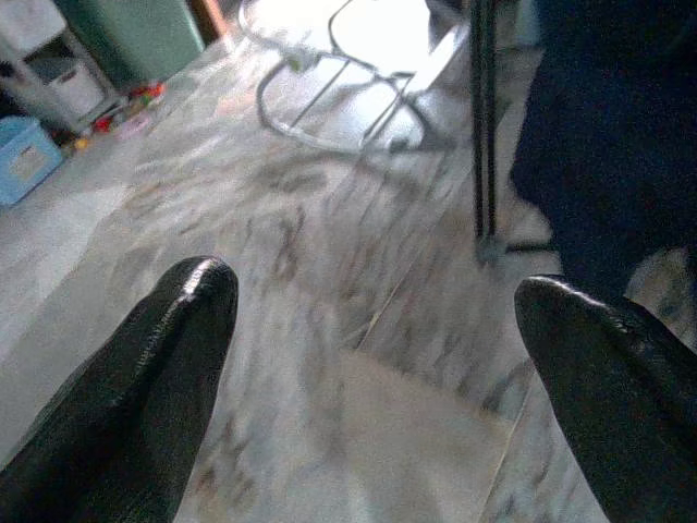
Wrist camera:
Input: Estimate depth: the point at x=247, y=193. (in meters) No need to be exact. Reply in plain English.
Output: Seen from the camera, the point at x=247, y=193 lies at a depth of 1.16 m.
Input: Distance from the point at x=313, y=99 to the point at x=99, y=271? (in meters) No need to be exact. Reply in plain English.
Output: The point at x=99, y=271 and the point at x=313, y=99 sit about 0.77 m from each other.
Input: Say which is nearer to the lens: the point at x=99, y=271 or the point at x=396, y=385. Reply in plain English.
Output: The nearer to the camera, of the point at x=99, y=271 and the point at x=396, y=385, is the point at x=396, y=385.
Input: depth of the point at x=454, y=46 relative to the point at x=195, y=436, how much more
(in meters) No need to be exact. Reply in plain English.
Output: How much farther the point at x=454, y=46 is than the point at x=195, y=436 from the camera: 0.99 m.
